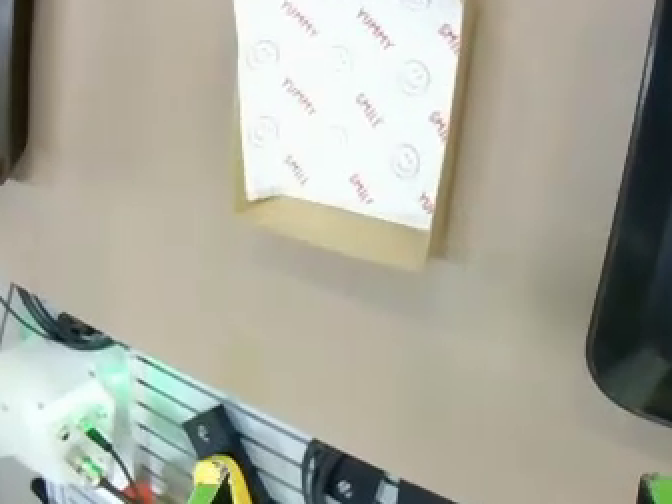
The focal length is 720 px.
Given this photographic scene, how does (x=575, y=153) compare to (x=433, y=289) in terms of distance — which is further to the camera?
(x=433, y=289)

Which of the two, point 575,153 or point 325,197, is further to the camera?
point 325,197

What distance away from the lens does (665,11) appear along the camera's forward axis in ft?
0.844

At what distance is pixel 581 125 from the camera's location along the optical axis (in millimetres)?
318

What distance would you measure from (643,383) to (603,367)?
21mm

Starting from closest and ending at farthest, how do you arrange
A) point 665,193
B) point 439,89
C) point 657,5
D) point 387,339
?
point 657,5
point 665,193
point 439,89
point 387,339

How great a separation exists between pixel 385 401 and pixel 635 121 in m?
0.223

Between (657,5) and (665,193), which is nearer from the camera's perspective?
(657,5)

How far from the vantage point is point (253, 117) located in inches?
15.72

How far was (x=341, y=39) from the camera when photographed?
1.224 feet

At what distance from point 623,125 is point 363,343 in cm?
19.5

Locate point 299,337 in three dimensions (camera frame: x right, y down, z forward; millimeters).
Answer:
(-23, 52, 448)

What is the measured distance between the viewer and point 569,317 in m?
0.341

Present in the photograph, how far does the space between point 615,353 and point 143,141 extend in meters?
0.345

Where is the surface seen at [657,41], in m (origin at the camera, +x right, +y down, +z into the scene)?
(0.125, -0.086, 0.261)

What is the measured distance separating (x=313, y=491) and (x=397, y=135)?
399 millimetres

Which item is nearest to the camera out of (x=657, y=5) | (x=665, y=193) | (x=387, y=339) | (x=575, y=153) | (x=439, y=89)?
(x=657, y=5)

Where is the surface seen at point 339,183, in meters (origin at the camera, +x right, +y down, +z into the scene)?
(0.001, -0.038, 0.404)

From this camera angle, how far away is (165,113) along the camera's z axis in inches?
18.73

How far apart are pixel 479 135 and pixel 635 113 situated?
0.080 m

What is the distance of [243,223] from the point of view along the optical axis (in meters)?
0.454

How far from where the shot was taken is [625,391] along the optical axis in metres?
0.303

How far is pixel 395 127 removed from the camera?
1.234 ft
